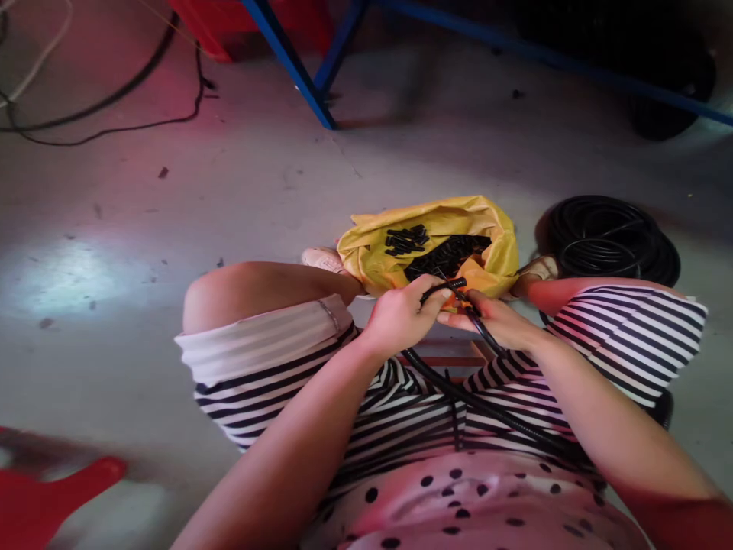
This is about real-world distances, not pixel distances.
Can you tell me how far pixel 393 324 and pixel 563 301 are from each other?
327 millimetres

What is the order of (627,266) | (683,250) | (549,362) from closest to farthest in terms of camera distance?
(549,362), (627,266), (683,250)

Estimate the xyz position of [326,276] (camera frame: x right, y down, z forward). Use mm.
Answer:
(-61, 4, 444)

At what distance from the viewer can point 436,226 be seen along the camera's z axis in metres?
0.65

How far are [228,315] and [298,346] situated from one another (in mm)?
74

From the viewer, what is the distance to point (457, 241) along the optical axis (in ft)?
2.22

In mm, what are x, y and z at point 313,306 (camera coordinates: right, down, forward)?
(-55, 47, 310)

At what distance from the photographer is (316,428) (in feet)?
0.82

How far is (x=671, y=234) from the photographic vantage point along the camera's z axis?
22.47 inches

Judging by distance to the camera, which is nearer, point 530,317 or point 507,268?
point 507,268

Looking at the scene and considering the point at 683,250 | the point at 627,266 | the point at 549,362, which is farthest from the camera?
the point at 683,250

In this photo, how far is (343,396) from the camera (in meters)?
0.25

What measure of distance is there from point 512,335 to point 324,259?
2.035 ft

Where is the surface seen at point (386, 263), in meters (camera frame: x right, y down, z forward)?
(0.050, -0.042, 0.658)

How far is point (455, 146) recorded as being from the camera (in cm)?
73.9

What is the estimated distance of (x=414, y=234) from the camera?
2.242ft

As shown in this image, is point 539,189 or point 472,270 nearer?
point 472,270

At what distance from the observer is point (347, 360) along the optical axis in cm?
26.5

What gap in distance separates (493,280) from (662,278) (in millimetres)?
575

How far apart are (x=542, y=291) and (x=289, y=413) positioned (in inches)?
18.09

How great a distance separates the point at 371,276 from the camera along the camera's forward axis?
639 millimetres

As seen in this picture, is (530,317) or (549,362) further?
(530,317)

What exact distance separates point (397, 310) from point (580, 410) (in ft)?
0.79
